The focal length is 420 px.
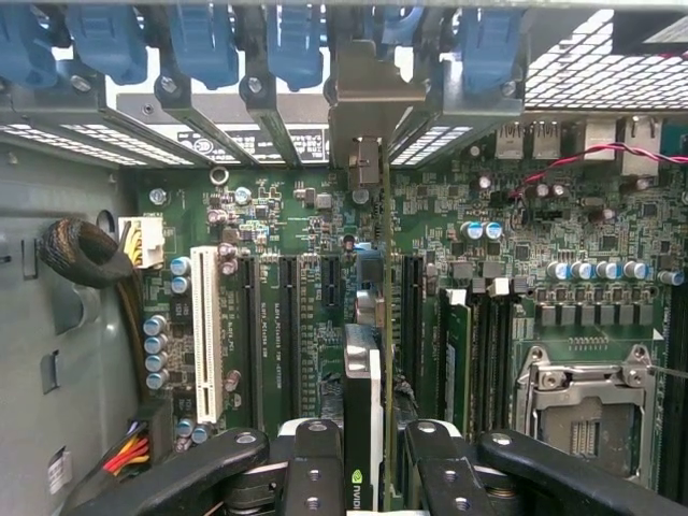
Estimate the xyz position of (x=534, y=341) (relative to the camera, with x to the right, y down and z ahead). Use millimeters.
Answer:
(101, 41, 221)

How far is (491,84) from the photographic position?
98 mm

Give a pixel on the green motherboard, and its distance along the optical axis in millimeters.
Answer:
[268, 214], 212 millimeters

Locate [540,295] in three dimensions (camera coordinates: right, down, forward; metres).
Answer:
(0.102, 0.017, 0.219)

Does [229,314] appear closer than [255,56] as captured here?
No

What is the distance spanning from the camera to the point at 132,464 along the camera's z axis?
0.19 m

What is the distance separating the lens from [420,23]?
0.305 feet

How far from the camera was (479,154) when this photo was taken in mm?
206

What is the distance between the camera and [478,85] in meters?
0.10

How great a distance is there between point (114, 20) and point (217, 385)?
0.546 ft

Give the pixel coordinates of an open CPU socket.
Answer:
(586, 403)

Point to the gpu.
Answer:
[363, 376]

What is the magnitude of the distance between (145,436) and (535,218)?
0.21 m

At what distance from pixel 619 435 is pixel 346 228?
7.29 inches

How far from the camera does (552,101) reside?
0.17 m

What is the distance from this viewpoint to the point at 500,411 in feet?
0.72

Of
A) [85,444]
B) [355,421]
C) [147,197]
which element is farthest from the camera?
[147,197]

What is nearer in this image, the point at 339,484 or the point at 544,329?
the point at 339,484

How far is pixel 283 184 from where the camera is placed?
0.21 m

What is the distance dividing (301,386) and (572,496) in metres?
0.16
